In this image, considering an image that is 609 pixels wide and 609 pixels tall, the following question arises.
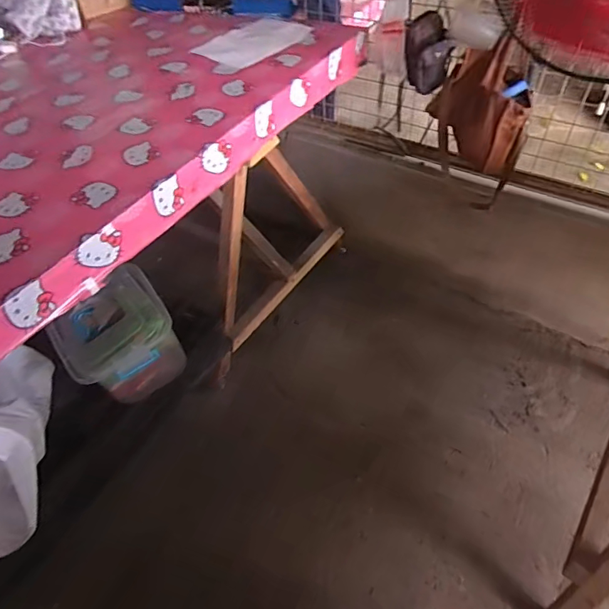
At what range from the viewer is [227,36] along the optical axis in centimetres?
131.2

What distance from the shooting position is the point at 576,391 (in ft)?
4.731

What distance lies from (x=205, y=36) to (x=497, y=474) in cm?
156.7

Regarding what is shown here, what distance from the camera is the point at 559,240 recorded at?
1542mm

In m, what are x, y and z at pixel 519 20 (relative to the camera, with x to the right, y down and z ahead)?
(0.486, -0.643, 1.003)

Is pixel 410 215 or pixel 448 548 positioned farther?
pixel 410 215

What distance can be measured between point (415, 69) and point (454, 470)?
1130 mm

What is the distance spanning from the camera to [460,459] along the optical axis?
4.313ft

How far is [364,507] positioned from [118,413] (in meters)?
0.740

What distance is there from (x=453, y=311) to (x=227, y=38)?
1.227m

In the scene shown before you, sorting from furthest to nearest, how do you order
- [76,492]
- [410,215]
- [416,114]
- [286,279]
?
[410,215] → [286,279] → [416,114] → [76,492]

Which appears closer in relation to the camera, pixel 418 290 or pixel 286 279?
pixel 286 279

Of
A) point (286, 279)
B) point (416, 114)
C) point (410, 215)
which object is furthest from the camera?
point (410, 215)

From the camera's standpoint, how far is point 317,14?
4.508 feet

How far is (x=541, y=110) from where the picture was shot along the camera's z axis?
117.3 centimetres

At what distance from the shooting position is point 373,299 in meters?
1.843

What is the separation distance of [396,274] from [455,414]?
2.150ft

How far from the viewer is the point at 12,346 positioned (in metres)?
0.713

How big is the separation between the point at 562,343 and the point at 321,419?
2.940 ft

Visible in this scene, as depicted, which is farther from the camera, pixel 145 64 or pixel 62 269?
pixel 145 64

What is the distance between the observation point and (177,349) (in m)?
1.144

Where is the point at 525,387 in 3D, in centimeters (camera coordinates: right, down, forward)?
(71.4, 26.8, 142.9)

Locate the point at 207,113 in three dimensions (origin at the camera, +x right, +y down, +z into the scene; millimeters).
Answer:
(-221, -435, 1010)
